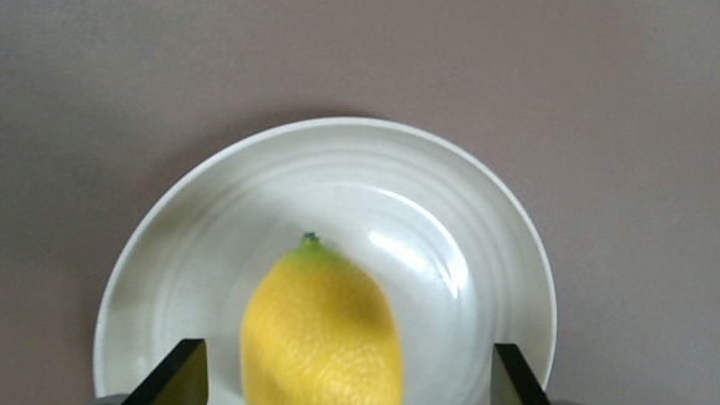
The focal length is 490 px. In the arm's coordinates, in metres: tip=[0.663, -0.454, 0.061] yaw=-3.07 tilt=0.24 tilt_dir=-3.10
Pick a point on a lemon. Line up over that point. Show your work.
Lemon: at (320, 340)
Going straight down, the gripper lands at: (348, 361)
Gap right in the picture: about -0.010 m
Gap up in the picture: about 0.007 m
Picture right, in the arm's axes = (cos(yaw), sin(yaw)) = (cos(-3.07), sin(-3.07)) = (-0.997, -0.072)
Picture up, in the arm's axes = (-sin(yaw), cos(yaw)) = (0.072, -0.997)
Move = gap right * picture right + gap up * picture up = -0.010 * (-0.997, -0.072) + 0.007 * (0.072, -0.997) = (0.010, -0.006) m
New position = tip + move = (0.663, -0.454) + (0.010, -0.006) = (0.673, -0.460) m
Length of the move = sqrt(0.010^2 + (-0.006)^2) = 0.012 m
Already lined up (within 0.02 m)? 0.012 < 0.02, so yes
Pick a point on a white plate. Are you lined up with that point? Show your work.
White plate: at (389, 193)
Going straight down, the gripper lands at: (348, 361)
Gap right in the picture: about 0.030 m
Gap up in the picture: about 0.051 m
Picture right, in the arm's axes = (cos(yaw), sin(yaw)) = (cos(-3.07), sin(-3.07)) = (-0.997, -0.072)
Picture up, in the arm's axes = (-sin(yaw), cos(yaw)) = (0.072, -0.997)
Move = gap right * picture right + gap up * picture up = 0.030 * (-0.997, -0.072) + 0.051 * (0.072, -0.997) = (-0.026, -0.053) m
New position = tip + move = (0.663, -0.454) + (-0.026, -0.053) = (0.637, -0.507) m
Length of the move = sqrt((-0.026)^2 + (-0.053)^2) = 0.059 m
Lined up (within 0.02 m)? 0.059 >= 0.02, so no
